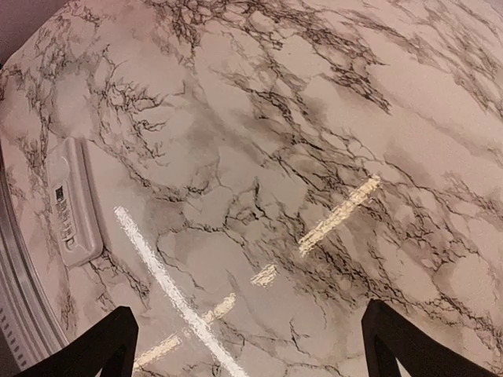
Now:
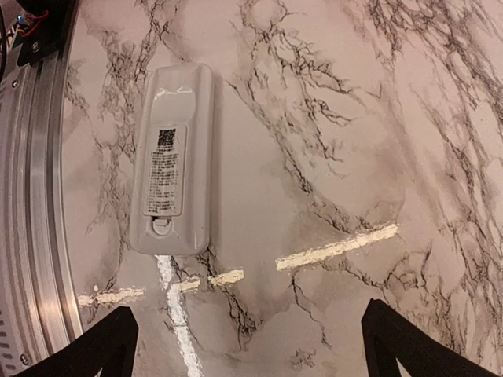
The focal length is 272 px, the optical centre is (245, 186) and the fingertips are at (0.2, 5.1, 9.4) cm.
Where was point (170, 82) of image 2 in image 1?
[53, 158]
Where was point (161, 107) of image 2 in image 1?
[53, 175]
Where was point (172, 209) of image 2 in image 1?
[72, 232]
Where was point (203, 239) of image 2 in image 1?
[95, 242]
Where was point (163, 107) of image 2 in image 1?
[54, 175]
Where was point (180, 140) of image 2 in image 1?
[65, 191]
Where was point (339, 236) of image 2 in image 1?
[176, 205]
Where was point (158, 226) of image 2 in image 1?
[70, 245]
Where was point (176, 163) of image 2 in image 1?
[67, 205]
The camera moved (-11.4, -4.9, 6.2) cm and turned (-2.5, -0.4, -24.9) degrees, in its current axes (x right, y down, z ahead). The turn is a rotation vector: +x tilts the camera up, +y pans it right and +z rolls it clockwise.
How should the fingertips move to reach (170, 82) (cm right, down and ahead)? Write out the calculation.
Match in image 1: (53, 158)
Lens distortion: too large to triangulate
Estimated depth ≈ 17.2 cm
Right of the camera ≈ -5.2 cm
Down from the camera ≈ -7.1 cm
Offset = (right, down, depth) − fingertips = (-5.2, -7.1, 17.2) − (0.2, 5.1, 9.4) = (-5.4, -12.2, 7.8) cm
Would the fingertips close on that exact spot? no
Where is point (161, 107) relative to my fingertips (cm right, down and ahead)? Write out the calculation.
Match in image 1: (53, 175)
Lens distortion: too large to triangulate
Estimated depth ≈ 16.5 cm
Right of the camera ≈ -5.4 cm
Down from the camera ≈ -5.1 cm
Offset = (right, down, depth) − fingertips = (-5.4, -5.1, 16.5) − (0.2, 5.1, 9.4) = (-5.6, -10.2, 7.1) cm
Would the fingertips close on that exact spot? no
